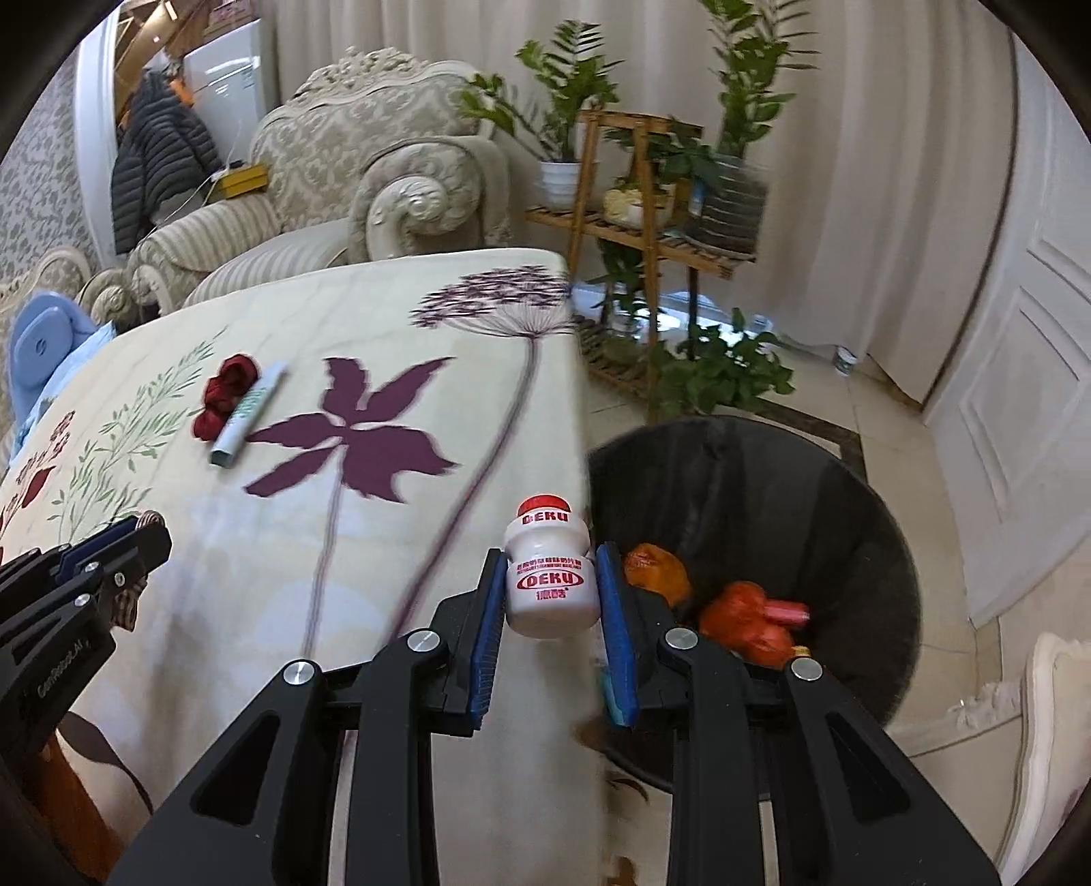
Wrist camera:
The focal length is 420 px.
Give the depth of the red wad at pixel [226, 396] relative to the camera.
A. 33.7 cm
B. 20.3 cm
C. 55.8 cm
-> B.
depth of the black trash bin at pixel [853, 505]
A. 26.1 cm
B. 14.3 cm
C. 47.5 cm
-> A.
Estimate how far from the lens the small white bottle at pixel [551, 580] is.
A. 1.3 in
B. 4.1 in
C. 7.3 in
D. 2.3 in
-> B.
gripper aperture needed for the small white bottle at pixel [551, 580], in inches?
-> 0.9 in
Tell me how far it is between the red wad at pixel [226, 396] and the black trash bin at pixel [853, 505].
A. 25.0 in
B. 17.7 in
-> B.
